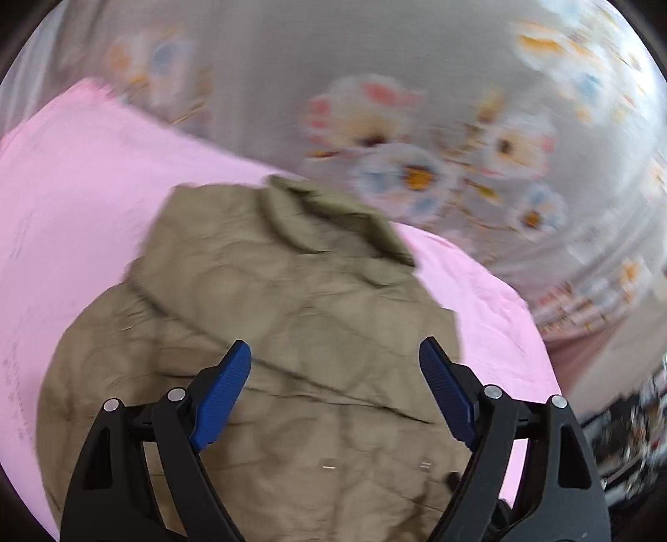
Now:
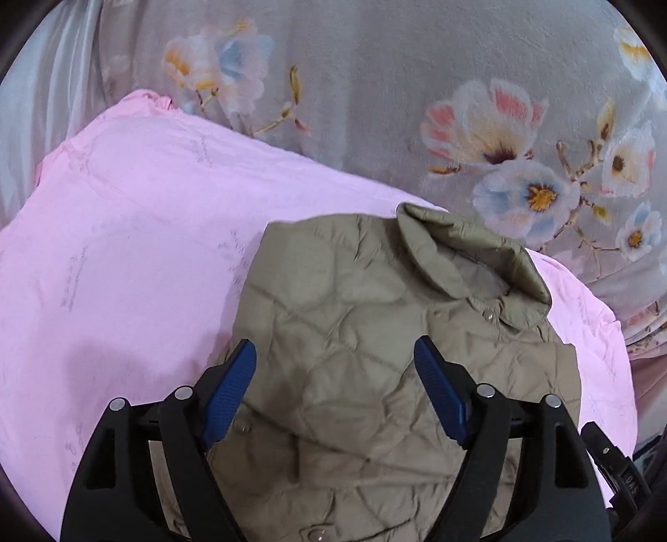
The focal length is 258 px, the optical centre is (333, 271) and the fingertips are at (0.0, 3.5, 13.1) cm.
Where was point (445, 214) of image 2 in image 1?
[305, 183]
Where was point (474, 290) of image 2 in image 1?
[334, 250]
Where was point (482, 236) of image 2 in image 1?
[341, 201]
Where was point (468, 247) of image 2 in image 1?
[331, 213]
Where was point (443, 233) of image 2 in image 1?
[305, 200]
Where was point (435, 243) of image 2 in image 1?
[301, 209]
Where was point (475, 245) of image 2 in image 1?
[336, 210]
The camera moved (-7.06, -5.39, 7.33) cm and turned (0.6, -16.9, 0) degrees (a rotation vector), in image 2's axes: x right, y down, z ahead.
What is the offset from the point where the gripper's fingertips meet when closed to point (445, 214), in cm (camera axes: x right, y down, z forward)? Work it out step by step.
Same point in image 1: (305, 183)
Lens distortion: too large to triangulate
Estimated depth ≈ 29.0 cm
Right of the camera ≈ 13.9 cm
Down from the camera ≈ -7.0 cm
Offset = (right, down, depth) - fingertips = (13.9, -7.0, 29.0) - (0.0, 3.5, 13.1) = (13.9, -10.5, 15.9) cm
If I closed now, would that point be between the fingertips? no
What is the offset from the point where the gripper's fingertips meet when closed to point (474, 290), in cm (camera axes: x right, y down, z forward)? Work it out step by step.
Same point in image 1: (334, 250)
Lens distortion: too large to triangulate
Estimated depth ≈ 29.6 cm
Right of the camera ≈ 18.2 cm
Down from the camera ≈ 2.5 cm
Offset = (right, down, depth) - fingertips = (18.2, 2.5, 29.6) - (0.0, 3.5, 13.1) = (18.2, -1.0, 16.5) cm
If I closed now, would that point be between the fingertips? no
